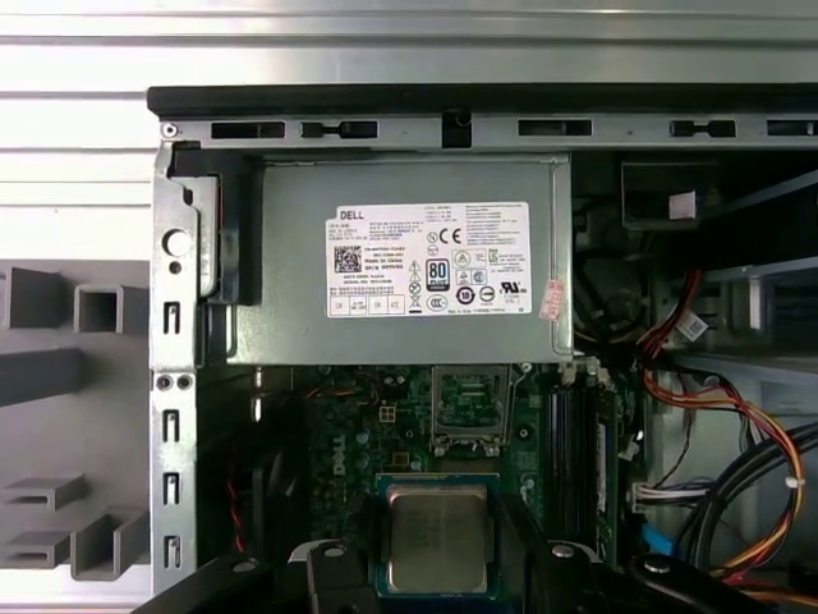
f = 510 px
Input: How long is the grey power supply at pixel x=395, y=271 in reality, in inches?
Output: 4.6 in
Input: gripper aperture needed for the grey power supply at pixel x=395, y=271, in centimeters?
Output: 7.8 cm
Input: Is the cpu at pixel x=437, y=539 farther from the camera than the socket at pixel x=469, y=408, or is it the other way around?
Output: The socket
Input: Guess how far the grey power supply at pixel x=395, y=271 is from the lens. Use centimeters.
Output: 19.2 cm
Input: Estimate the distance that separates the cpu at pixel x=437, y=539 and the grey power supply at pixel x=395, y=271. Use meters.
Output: 0.094 m
